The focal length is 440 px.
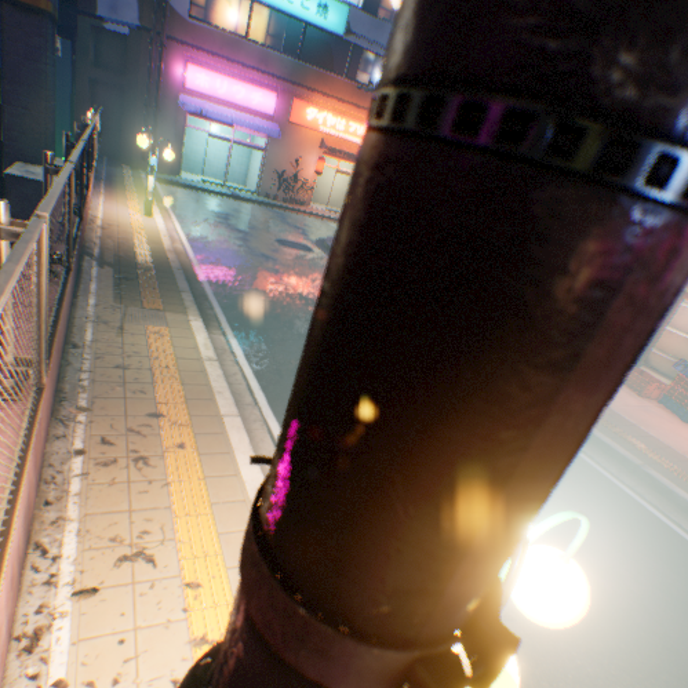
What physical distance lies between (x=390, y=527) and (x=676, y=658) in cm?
572

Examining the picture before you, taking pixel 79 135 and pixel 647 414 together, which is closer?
pixel 79 135

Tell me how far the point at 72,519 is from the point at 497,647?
12.9 ft

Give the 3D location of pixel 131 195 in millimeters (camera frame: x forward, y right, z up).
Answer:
(15463, -7556, 5237)

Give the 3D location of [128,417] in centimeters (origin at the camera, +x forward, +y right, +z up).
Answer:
(462, -235, -80)

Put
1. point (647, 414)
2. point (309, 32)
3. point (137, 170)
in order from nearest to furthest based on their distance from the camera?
point (647, 414) → point (137, 170) → point (309, 32)

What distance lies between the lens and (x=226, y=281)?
10419 millimetres

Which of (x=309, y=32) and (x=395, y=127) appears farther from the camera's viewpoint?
(x=309, y=32)

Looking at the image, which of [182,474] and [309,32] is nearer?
[182,474]

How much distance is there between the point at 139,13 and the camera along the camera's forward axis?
19.5 metres

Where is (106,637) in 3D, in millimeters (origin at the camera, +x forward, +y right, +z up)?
(2630, -1513, -1871)

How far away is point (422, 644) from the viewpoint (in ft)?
1.00

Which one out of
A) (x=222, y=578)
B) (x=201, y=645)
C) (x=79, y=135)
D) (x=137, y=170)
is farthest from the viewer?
(x=137, y=170)

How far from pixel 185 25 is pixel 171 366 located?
833 inches

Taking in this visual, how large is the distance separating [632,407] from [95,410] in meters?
10.3

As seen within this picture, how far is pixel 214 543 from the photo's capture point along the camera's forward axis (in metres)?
3.49

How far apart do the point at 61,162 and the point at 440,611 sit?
2361 centimetres

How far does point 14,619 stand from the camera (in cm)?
251

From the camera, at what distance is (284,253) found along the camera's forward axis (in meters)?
14.9

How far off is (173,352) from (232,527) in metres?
3.24

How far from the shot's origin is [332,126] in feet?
82.5

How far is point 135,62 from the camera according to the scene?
66.3 ft

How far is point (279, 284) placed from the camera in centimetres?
1143
